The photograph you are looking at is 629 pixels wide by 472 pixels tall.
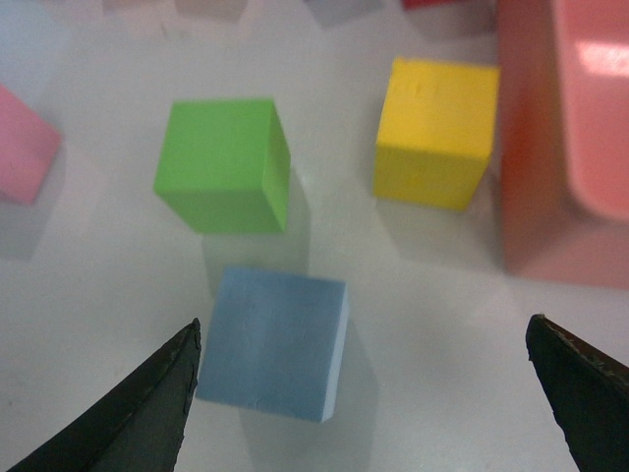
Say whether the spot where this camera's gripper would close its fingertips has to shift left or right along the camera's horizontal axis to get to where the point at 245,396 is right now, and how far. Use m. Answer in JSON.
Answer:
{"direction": "left", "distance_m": 0.037}

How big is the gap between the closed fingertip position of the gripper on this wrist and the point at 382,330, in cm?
14.3

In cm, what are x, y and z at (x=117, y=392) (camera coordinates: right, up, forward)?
(-3.8, -2.9, 7.4)

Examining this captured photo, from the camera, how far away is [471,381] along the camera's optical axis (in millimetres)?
220

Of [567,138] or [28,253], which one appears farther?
[28,253]

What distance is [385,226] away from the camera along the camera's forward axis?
26.0 cm

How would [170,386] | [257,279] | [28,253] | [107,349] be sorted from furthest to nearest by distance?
[28,253]
[107,349]
[257,279]
[170,386]

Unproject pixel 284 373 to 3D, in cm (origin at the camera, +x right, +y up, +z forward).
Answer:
(-1.3, -5.7, 16.7)

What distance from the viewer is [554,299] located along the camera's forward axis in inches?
9.11

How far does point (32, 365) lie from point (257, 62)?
276mm

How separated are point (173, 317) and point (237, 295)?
0.092 meters

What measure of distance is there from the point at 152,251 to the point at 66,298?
0.216 ft

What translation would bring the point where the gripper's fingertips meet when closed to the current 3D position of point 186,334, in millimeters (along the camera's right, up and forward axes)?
(-38, 0, -8)

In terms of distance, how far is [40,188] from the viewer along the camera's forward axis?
0.301m

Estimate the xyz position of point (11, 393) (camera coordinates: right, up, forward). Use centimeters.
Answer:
(-19.1, -9.6, 24.4)

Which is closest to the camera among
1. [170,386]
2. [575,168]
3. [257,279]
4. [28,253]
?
[170,386]

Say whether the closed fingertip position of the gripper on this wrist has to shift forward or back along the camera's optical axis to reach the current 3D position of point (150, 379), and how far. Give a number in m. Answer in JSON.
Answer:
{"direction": "back", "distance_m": 0.023}

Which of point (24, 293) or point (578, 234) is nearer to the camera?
point (578, 234)

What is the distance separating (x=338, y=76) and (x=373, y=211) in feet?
0.404

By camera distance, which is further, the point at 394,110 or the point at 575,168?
the point at 394,110

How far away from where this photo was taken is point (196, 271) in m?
0.262

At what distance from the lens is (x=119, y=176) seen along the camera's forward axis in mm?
297

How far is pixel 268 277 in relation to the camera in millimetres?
185

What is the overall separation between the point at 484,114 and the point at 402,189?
63mm

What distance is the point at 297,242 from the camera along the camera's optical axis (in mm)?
262

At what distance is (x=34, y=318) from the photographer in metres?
0.262

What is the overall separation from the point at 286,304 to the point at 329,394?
0.150 ft
